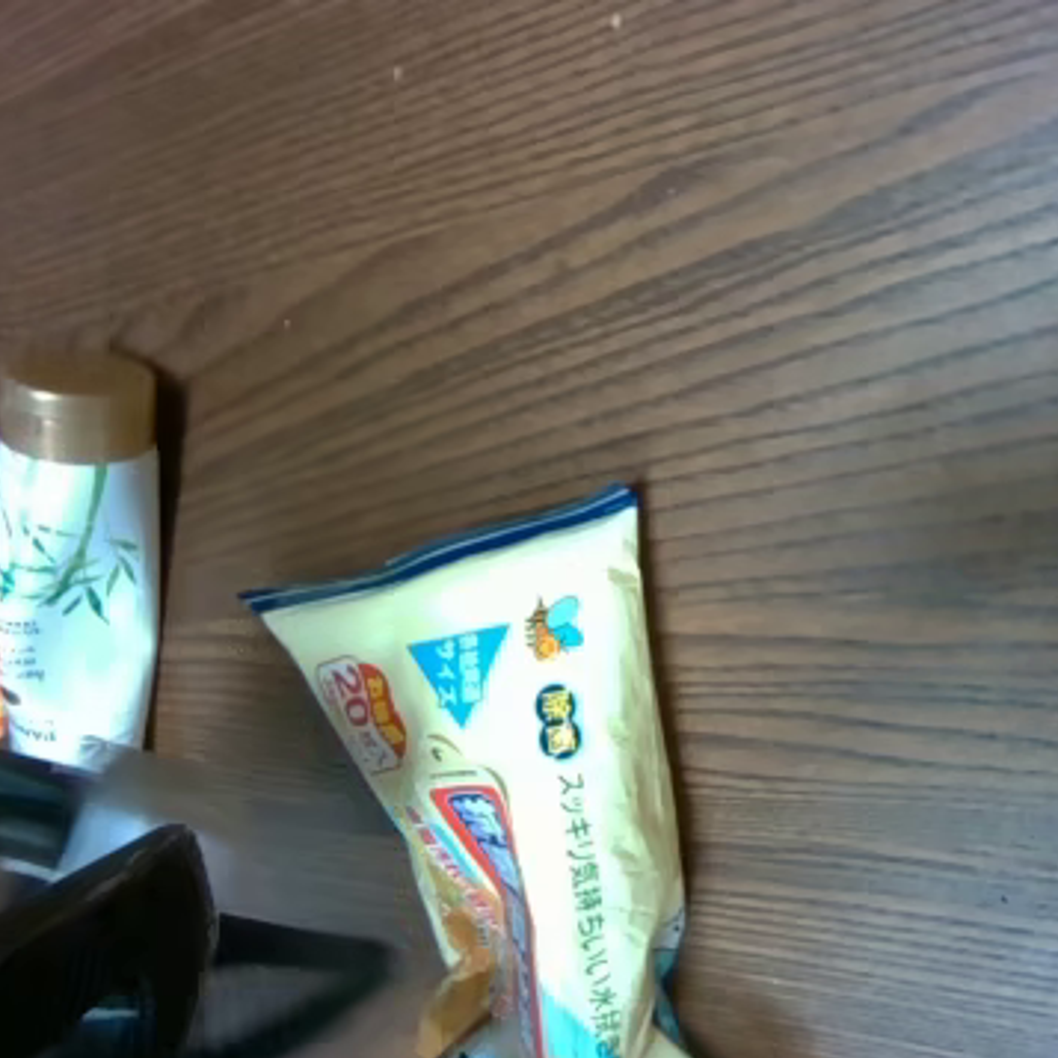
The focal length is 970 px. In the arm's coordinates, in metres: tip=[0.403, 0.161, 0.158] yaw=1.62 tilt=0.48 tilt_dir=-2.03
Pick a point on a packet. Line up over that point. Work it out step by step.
Packet: pixel (472, 653)
Spot straight below the gripper: (946, 548)
Gap right in the image: about -0.134 m
Gap up in the image: about -0.042 m
Image right, in the arm's axes = (cos(yaw), sin(yaw)) = (cos(1.62), sin(1.62)) = (-0.049, 0.999)
Image up, in the arm's axes = (-sin(yaw), cos(yaw)) = (-0.999, -0.049)
Move = gap right * image right + gap up * image up = -0.134 * (-0.049, 0.999) + (-0.042) * (-0.999, -0.049) = (0.049, -0.132) m
Target = tip + move = (0.403, 0.161) + (0.049, -0.132) = (0.452, 0.029) m
Distance to move = sqrt(0.049^2 + (-0.132)^2) = 0.141 m
Already lined up (within 0.02 m)? 0.141 >= 0.02, so no
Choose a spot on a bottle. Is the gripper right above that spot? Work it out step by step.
Bottle: pixel (75, 457)
Spot straight below the gripper: (946, 548)
Gap right in the image: about -0.284 m
Gap up in the image: about 0.010 m
Image right, in the arm's axes = (cos(yaw), sin(yaw)) = (cos(1.62), sin(1.62)) = (-0.049, 0.999)
Image up, in the arm's axes = (-sin(yaw), cos(yaw)) = (-0.999, -0.049)
Move = gap right * image right + gap up * image up = -0.284 * (-0.049, 0.999) + 0.010 * (-0.999, -0.049) = (0.004, -0.284) m
Target = tip + move = (0.403, 0.161) + (0.004, -0.284) = (0.407, -0.123) m
Distance to move = sqrt(0.004^2 + (-0.284)^2) = 0.284 m
Lined up (within 0.02 m)? 0.284 >= 0.02, so no
